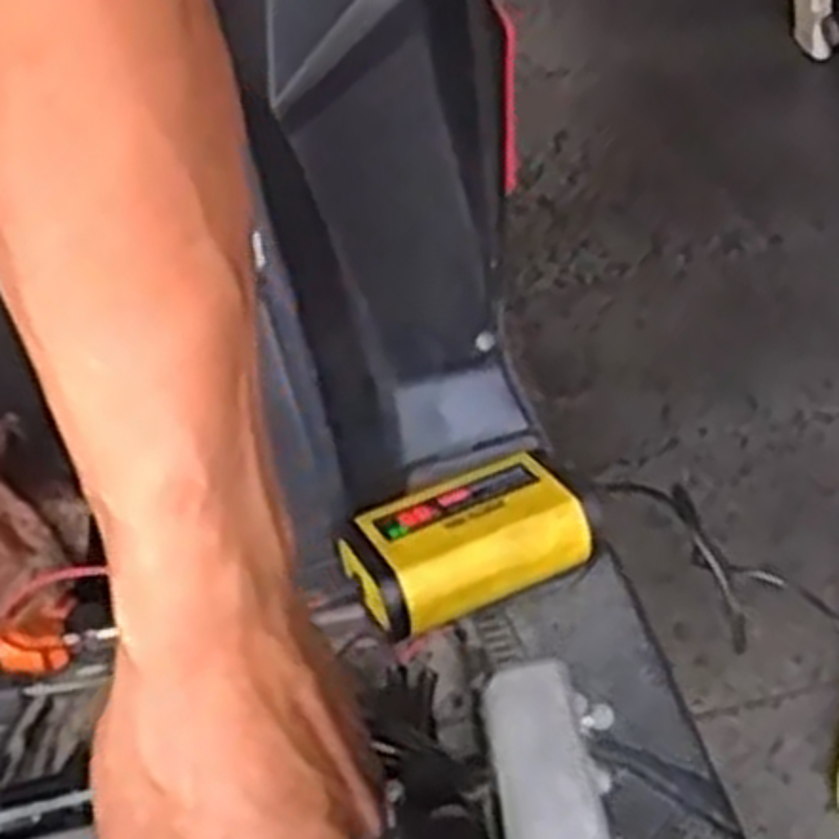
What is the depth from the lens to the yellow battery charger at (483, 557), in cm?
72.9
